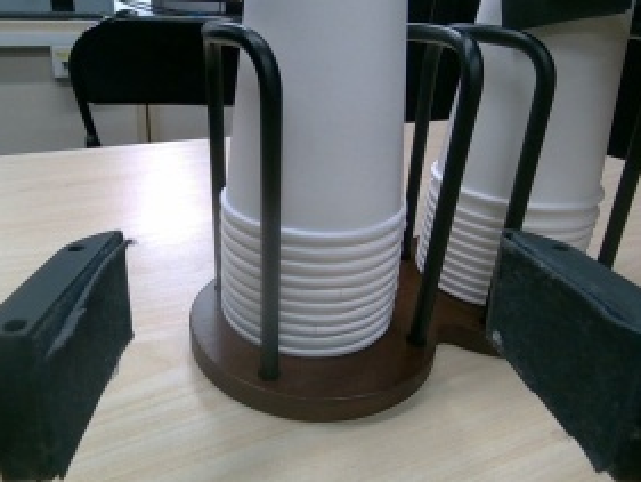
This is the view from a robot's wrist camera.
Input: Need depth of pixel (546,133) from the camera. Give it in centimeters.
Output: That's 20.9 cm.
Input: How far back from the lens is pixel (322,115), in centimeters?
Output: It's 16.2 cm away.
Input: In three-dimensional space, how far apart are pixel (190,229) and pixel (322,115), in centimeters?
Output: Somewhere around 18.5 cm.
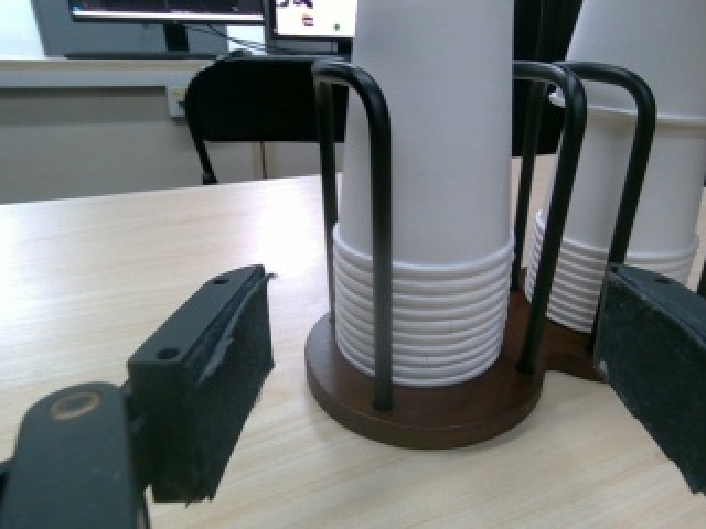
Input: Need depth of pixel (583,34) from the camera. Give it in centimeters.
Output: That's 20.0 cm.
Input: How far back from the lens is pixel (67,87), in centimeters?
Output: It's 129.9 cm away.
Input: In three-dimensional space, how far apart are pixel (25,179) and pixel (444,344), in centimeters?
Output: Somewhere around 150.5 cm.
